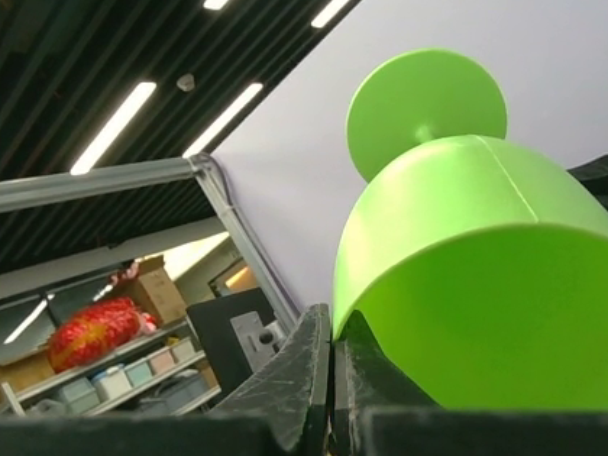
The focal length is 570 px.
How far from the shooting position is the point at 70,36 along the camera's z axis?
2.450 meters

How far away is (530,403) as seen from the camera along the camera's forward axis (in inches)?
5.89

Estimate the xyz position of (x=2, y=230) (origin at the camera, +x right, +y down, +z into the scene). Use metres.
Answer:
(-1.871, 0.021, 3.643)

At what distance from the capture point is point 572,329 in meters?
0.149

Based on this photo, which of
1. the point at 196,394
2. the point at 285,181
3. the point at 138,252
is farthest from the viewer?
the point at 138,252

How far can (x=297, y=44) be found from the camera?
11.543ft

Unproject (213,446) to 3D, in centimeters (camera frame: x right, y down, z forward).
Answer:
(-0.5, 1.3, 3.3)

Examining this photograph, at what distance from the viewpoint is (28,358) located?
3723 mm

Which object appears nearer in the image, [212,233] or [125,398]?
[125,398]

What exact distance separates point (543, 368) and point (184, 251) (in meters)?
4.545

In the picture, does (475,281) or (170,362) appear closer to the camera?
(475,281)

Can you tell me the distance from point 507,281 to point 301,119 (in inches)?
32.45

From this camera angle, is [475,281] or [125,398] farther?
[125,398]

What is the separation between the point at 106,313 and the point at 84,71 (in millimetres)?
1849

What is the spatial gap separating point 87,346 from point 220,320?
308.4 cm

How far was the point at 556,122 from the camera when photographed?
2.388 feet

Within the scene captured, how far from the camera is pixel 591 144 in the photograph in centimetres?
70.9

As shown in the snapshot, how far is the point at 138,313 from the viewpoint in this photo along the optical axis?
4101mm

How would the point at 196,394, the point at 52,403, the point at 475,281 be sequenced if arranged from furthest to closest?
the point at 196,394 > the point at 52,403 > the point at 475,281

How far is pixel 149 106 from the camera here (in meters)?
3.249

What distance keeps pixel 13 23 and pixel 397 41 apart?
190.5 cm

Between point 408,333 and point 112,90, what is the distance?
3.022 metres

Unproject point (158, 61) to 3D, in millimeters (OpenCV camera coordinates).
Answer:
(-726, -834, 2931)
